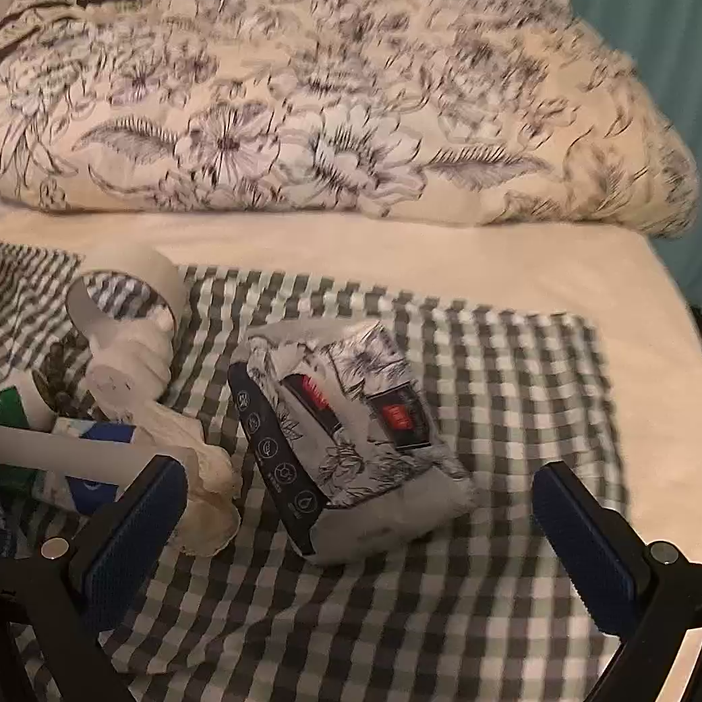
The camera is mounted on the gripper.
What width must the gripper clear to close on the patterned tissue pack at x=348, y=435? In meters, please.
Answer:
0.089 meters
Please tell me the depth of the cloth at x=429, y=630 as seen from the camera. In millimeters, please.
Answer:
Close to 147 millimeters.
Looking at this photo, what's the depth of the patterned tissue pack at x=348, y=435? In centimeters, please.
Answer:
Somewhere near 16.5 centimeters.
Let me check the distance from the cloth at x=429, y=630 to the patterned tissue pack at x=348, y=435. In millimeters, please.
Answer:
About 95 millimeters apart.
